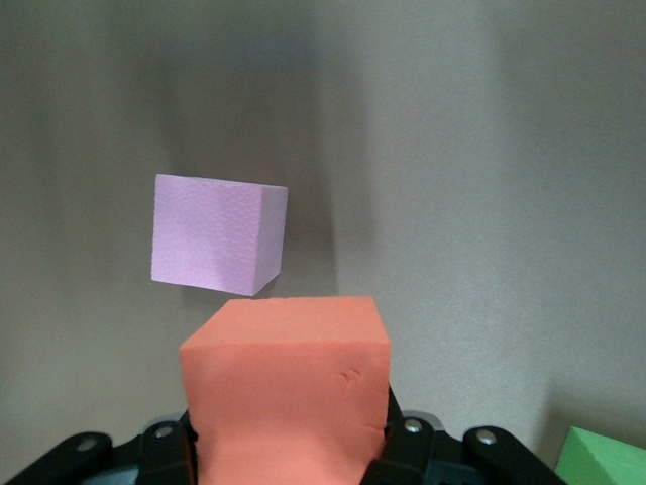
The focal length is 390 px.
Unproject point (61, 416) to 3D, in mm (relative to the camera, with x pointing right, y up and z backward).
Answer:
(-213, -139, -312)

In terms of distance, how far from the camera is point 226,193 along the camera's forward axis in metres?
0.203

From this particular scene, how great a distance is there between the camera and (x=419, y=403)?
0.884 ft

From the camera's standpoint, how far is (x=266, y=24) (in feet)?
0.817

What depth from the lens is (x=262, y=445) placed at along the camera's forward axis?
4.50 inches

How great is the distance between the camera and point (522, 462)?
9.5cm

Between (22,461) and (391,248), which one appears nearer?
(391,248)

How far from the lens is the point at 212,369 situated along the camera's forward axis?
111mm

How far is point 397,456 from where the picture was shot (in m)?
0.096

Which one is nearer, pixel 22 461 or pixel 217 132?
pixel 217 132

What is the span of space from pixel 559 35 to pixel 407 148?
108 millimetres

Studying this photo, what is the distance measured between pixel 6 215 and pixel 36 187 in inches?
1.40

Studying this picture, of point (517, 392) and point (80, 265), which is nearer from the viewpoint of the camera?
point (517, 392)

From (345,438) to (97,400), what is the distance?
0.895ft

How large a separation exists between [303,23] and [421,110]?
0.305ft

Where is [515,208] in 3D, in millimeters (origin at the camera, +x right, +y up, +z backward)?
(119, 22, -244)

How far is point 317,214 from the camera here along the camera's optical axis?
0.262m

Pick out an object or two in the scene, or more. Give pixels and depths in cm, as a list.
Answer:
- orange block [288, 384]: 11.3 cm
- lone pink block [217, 232]: 20.7 cm
